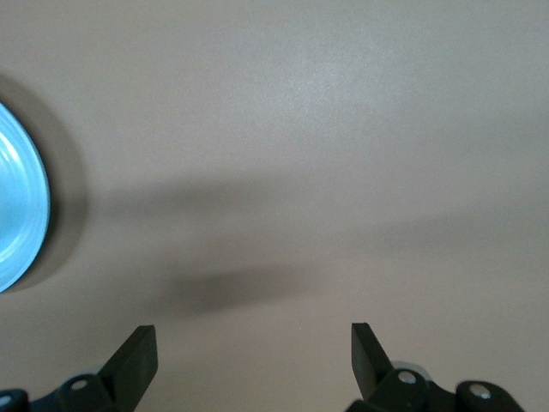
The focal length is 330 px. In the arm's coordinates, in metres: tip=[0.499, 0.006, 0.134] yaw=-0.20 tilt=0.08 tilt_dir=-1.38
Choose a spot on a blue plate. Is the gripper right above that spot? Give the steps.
Blue plate: at (18, 202)
Where the gripper would land: (258, 244)
Offset right in the picture ≈ -0.198 m
Offset up in the picture ≈ 0.045 m
Picture right, in the arm's axes = (cos(yaw), sin(yaw)) = (cos(-0.20), sin(-0.20)) = (0.980, -0.199)
Picture up, in the arm's axes = (-sin(yaw), cos(yaw)) = (0.199, 0.980)
Move = offset right × picture right + offset up × picture up = -0.198 × (0.980, -0.199) + 0.045 × (0.199, 0.980) = (-0.185, 0.084) m
Target = tip + move = (0.499, 0.006) + (-0.185, 0.084) = (0.314, 0.090) m
Distance to move = √((-0.185)² + 0.084²) = 0.203 m
Lined up (within 0.02 m)? 0.203 ≥ 0.02, so no
